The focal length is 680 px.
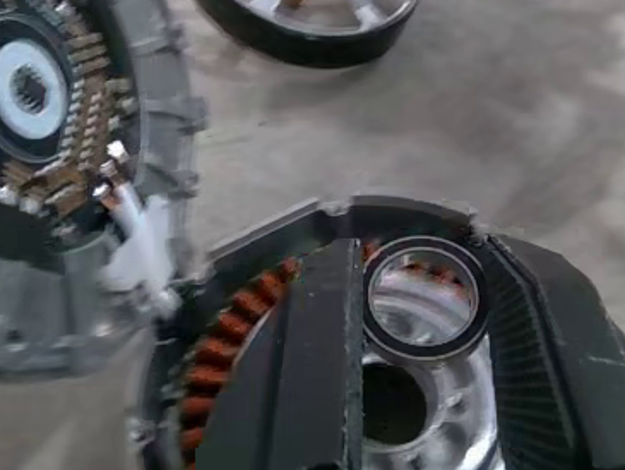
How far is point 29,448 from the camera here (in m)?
0.139

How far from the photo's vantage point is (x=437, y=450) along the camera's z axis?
0.117m

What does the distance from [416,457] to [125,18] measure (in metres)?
0.095

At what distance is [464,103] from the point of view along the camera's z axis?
0.678 ft

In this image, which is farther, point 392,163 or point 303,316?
point 392,163

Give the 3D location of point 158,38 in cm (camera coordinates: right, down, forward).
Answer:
(-3.0, -3.9, 13.4)

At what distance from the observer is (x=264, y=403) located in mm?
67

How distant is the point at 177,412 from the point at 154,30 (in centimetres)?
7.3

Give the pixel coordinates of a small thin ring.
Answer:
[422, 299]

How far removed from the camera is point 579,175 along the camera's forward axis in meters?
0.190

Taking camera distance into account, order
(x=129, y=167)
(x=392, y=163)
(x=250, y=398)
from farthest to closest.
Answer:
(x=392, y=163), (x=129, y=167), (x=250, y=398)

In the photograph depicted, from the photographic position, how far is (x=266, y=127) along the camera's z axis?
196 millimetres

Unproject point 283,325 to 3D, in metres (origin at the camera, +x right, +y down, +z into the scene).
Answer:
(-0.003, 0.010, 0.078)

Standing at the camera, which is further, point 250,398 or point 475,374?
point 475,374

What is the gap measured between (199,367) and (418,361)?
0.041m

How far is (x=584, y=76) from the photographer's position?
21.8 cm

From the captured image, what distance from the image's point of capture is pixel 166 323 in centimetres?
12.7
